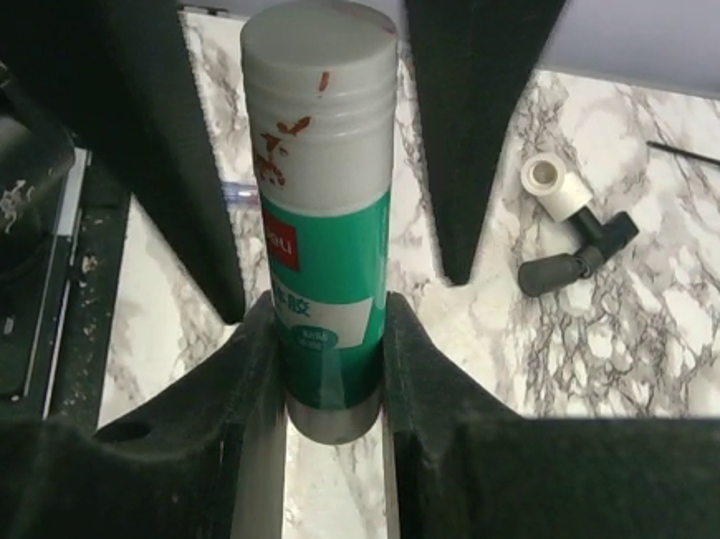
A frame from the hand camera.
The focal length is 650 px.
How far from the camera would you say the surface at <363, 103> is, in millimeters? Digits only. 77
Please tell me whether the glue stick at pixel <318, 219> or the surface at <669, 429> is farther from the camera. glue stick at pixel <318, 219>
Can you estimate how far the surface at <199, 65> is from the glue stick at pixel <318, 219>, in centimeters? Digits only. 49.1
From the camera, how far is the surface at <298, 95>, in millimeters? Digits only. 75
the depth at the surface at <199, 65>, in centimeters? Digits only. 53.3
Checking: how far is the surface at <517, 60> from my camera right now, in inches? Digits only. 2.9
